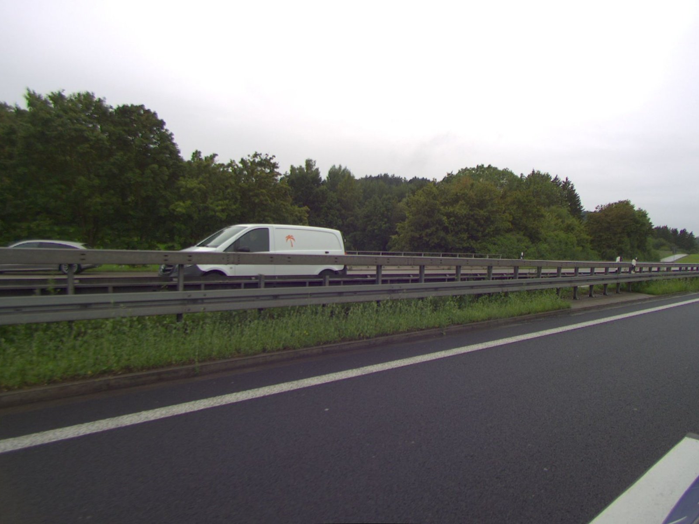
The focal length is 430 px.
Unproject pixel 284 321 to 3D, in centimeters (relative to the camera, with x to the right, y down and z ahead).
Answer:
(-108, 96, 734)

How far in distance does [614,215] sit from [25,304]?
240 feet

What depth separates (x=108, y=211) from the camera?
24.4 meters

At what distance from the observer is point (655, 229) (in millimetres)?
70065

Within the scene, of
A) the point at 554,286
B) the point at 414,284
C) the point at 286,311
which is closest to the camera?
the point at 286,311

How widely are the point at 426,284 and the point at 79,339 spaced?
6.29 meters

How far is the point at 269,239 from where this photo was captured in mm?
11021

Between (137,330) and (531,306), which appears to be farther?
(531,306)

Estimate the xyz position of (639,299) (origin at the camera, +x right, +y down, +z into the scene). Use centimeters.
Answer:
(1077, 133, 1563)

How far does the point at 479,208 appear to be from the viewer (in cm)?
4309

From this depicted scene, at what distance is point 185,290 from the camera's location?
6.31 metres

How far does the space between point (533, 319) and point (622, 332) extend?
2.29 metres

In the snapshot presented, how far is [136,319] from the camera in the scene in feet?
20.9

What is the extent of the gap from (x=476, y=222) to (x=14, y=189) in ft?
122

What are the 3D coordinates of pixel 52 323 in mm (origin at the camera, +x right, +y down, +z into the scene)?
(-3659, 731, 5532)

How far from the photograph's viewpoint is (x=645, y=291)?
17681 millimetres

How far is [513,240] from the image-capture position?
43.8m

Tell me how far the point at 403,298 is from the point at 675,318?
7188 millimetres

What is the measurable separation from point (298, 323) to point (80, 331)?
3049 millimetres

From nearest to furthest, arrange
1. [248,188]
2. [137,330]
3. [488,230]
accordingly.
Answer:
[137,330]
[248,188]
[488,230]

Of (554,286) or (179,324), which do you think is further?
(554,286)

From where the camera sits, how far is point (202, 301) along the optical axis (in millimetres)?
6471

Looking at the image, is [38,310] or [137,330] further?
[137,330]
